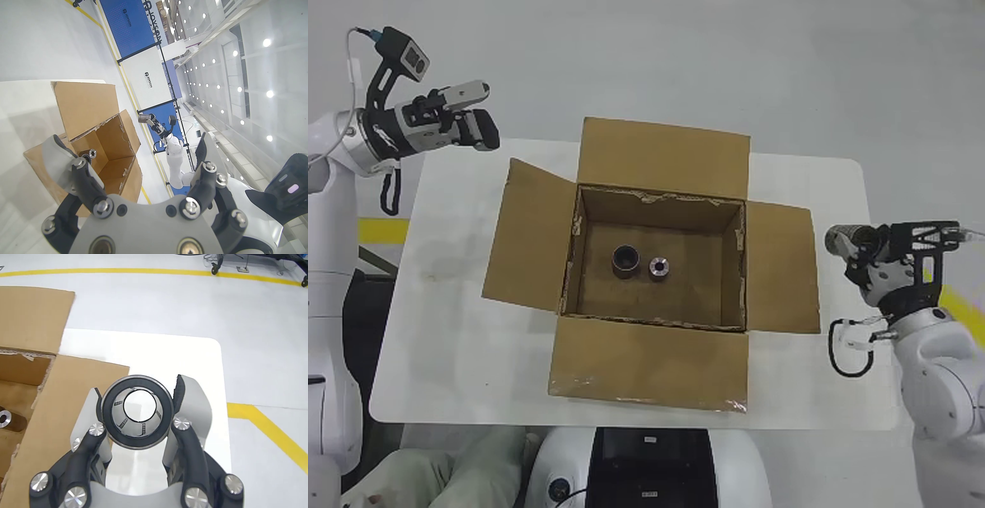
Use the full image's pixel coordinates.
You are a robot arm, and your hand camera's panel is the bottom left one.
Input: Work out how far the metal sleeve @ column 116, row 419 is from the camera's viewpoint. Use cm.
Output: 10.4 cm.
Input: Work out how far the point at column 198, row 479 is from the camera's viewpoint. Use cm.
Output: 6.3 cm.
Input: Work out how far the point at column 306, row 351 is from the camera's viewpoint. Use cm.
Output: 128.6 cm.
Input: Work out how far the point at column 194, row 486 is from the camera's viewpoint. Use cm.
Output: 6.1 cm.
